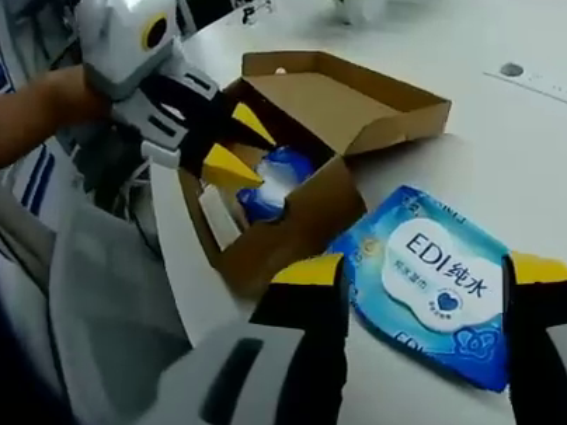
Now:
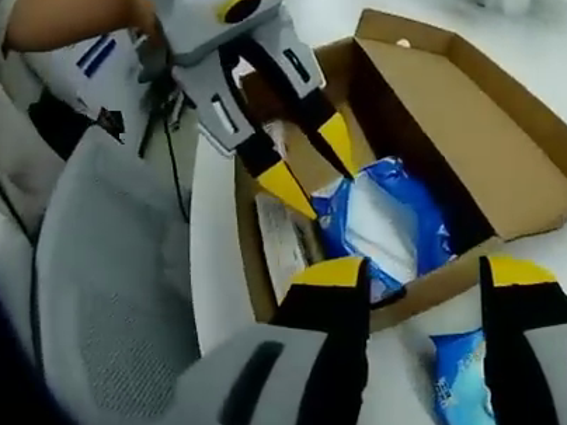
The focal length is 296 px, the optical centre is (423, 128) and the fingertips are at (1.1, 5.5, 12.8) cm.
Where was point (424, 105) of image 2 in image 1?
[301, 108]
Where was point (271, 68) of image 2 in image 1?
[181, 88]
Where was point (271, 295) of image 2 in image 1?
[217, 249]
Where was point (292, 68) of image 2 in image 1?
[195, 84]
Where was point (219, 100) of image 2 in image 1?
[154, 119]
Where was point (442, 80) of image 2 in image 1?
[316, 88]
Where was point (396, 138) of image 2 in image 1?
[286, 136]
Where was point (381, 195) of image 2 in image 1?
[280, 172]
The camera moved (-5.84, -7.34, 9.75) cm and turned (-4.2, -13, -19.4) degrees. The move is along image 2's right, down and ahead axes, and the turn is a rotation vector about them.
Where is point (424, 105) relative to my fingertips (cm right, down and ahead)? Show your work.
Same point in image 1: (301, 108)
Lens distortion: too large to triangulate
Depth ≈ 26.4 cm
Right of the camera = (x − centre x) × depth ÷ focal length = (424 − 423) × 26.4 ÷ 296 = 0.1 cm
Down from the camera = (y − centre y) × depth ÷ focal length = (105 − 128) × 26.4 ÷ 296 = -2.1 cm
From the fingertips = (right, down, depth) − fingertips = (0.1, -2.1, 26.4) − (1.1, 5.5, 12.8) = (-1.0, -7.6, 13.6) cm
If I closed now, would that point be between the fingertips? no
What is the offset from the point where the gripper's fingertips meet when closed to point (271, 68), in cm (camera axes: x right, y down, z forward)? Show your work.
Same point in image 1: (181, 88)
Lens distortion: too large to triangulate
Depth ≈ 17.7 cm
Right of the camera ≈ -10.2 cm
Down from the camera ≈ -4.1 cm
From the fingertips = (right, down, depth) − fingertips = (-10.2, -4.1, 17.7) − (1.1, 5.5, 12.8) = (-11.3, -9.6, 4.9) cm
If I closed now, would that point be between the fingertips? no
